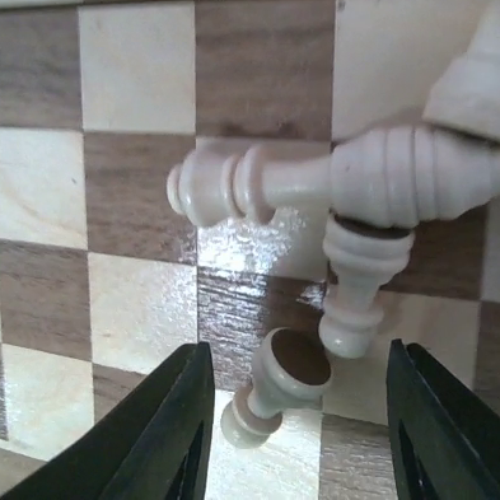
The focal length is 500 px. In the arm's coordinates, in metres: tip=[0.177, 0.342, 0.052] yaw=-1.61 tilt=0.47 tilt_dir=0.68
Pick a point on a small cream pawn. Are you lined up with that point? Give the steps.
Small cream pawn: pixel (275, 378)
Going straight down, the gripper lands at: (300, 372)
Offset right in the picture ≈ -0.005 m
Offset up in the picture ≈ -0.001 m
Picture right, in the arm's axes = (cos(yaw), sin(yaw)) = (cos(-1.61), sin(-1.61)) = (-0.039, -0.999)
Picture up, in the arm's axes = (-sin(yaw), cos(yaw)) = (0.999, -0.039)
Move = offset right × picture right + offset up × picture up = -0.005 × (-0.039, -0.999) + (-0.001) × (0.999, -0.039) = (-0.001, 0.005) m
New position = tip + move = (0.177, 0.342) + (-0.001, 0.005) = (0.176, 0.347) m
Distance to move = √((-0.001)² + 0.005²) = 0.005 m
Lined up (within 0.02 m)? 0.005 < 0.02, so yes
